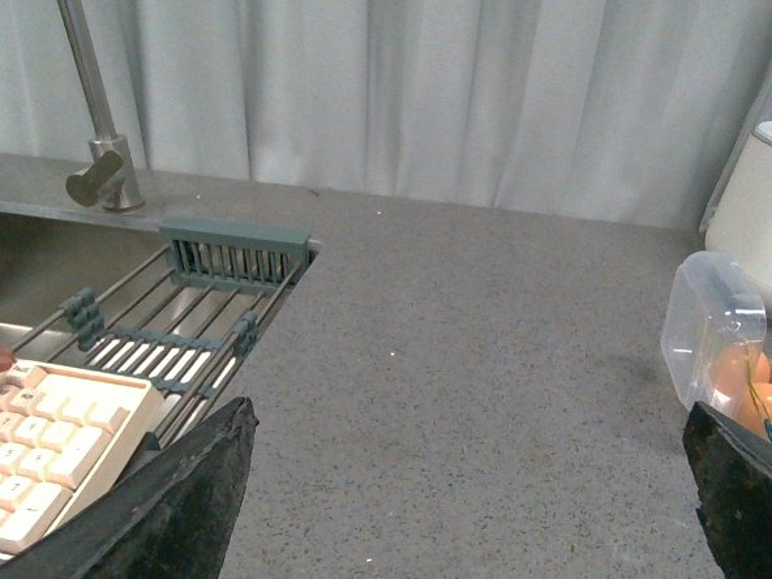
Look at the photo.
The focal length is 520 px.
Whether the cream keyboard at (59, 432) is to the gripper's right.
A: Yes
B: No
B
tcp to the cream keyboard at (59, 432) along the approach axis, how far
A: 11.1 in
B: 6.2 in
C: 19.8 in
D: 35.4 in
B
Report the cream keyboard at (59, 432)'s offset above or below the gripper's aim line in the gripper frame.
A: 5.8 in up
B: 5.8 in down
B
